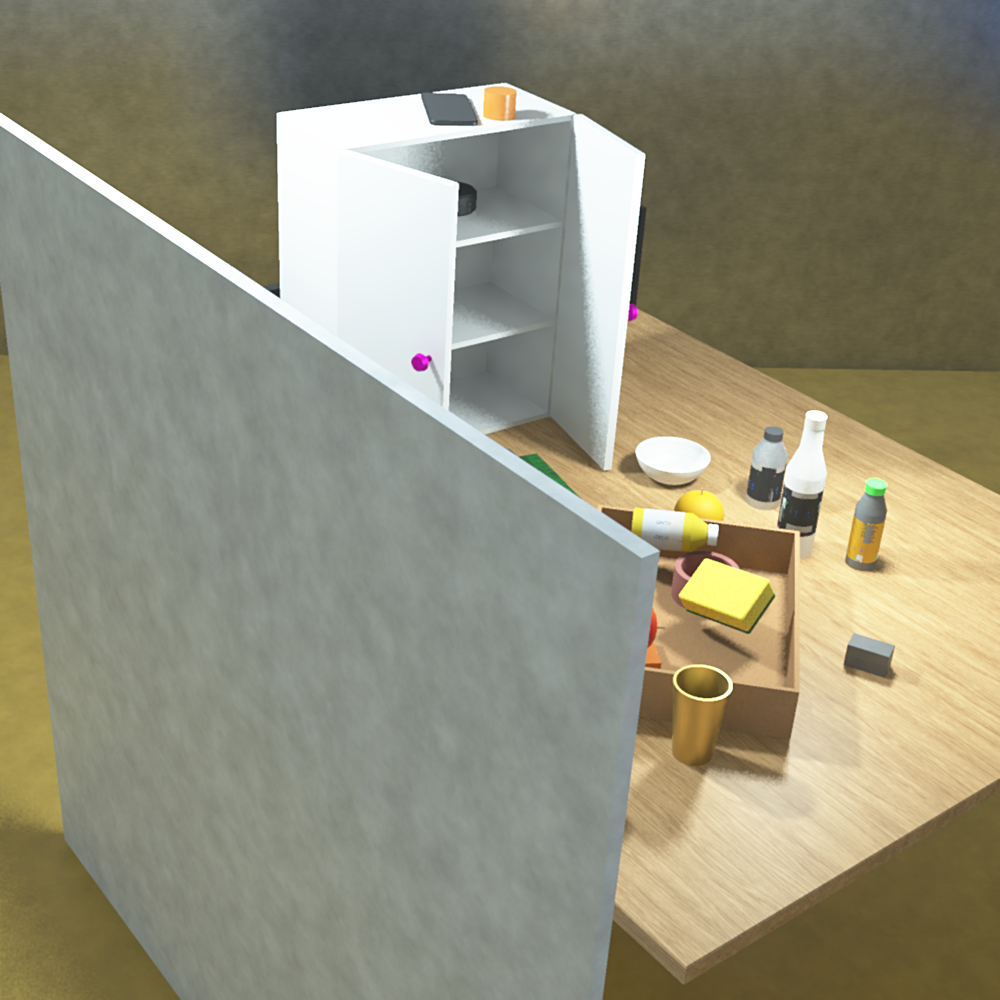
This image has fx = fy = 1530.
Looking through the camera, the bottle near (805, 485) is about 228 cm away.
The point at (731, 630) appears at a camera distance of 215 cm.
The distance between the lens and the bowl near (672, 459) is 257 cm.
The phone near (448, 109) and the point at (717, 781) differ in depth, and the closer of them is the point at (717, 781).
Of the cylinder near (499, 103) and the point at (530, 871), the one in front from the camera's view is the point at (530, 871).
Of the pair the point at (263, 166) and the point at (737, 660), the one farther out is the point at (263, 166).
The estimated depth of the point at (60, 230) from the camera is 206 cm.
